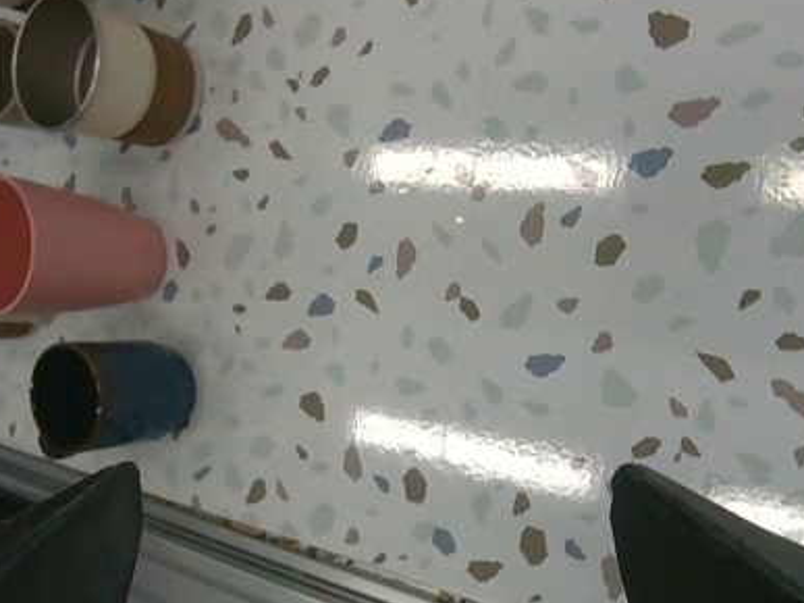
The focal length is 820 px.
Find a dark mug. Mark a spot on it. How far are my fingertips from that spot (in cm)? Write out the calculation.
Where the fingertips would meet: at (374, 481), depth ≈ 14.9 cm
Dark mug: at (111, 394), depth ≈ 44.9 cm
Forward = object depth - fingertip depth = 44.9 - 14.9 = 30.0 cm
Right of the fingertips ≈ -14.8 cm
Down from the fingertips ≈ -1.2 cm
Distance = √(forward² + right² + down²) = √(30.0² + (-14.8)² + (-1.2)²) = 33.5 cm
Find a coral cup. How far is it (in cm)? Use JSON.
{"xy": [59, 246], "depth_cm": 44.4}
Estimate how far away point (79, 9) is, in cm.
45.8
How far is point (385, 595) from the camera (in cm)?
44.5
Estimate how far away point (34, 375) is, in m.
0.473
